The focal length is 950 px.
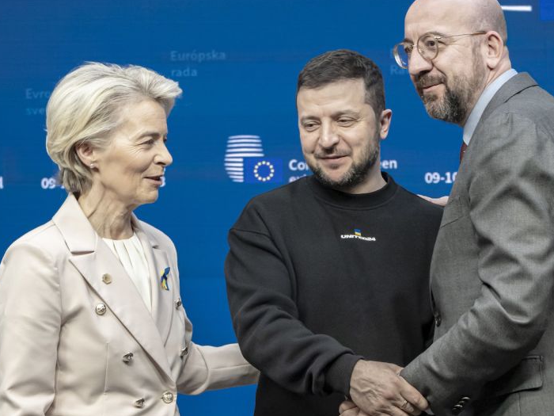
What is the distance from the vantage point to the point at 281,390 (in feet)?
6.67

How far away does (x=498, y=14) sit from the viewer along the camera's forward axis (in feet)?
6.71

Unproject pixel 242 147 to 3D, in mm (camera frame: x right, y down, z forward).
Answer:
(-153, -270, 4342)

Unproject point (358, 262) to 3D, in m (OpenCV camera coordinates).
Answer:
(0.17, 0.12, 2.02)

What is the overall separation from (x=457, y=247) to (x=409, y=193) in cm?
38

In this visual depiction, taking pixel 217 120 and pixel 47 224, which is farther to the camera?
pixel 217 120

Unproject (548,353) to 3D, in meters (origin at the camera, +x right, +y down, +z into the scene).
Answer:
(0.50, 0.27, 1.73)

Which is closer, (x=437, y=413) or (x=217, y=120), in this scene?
(x=437, y=413)

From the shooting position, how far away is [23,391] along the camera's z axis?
1.87m

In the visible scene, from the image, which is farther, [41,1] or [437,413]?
[41,1]

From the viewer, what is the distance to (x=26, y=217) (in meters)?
4.43

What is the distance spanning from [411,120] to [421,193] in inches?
13.2

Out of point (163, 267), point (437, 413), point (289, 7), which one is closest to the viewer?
point (437, 413)

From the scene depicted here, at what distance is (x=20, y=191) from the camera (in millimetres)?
4439

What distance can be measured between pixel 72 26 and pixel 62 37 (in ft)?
0.22

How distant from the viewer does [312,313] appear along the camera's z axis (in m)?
2.01

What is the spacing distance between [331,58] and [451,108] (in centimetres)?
29

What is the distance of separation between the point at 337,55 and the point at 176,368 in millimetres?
773

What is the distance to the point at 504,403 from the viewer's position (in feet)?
5.77

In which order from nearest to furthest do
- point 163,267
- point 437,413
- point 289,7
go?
1. point 437,413
2. point 163,267
3. point 289,7

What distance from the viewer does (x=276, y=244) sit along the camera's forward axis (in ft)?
6.70

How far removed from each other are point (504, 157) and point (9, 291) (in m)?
0.99

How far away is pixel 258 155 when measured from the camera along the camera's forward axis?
4.33m
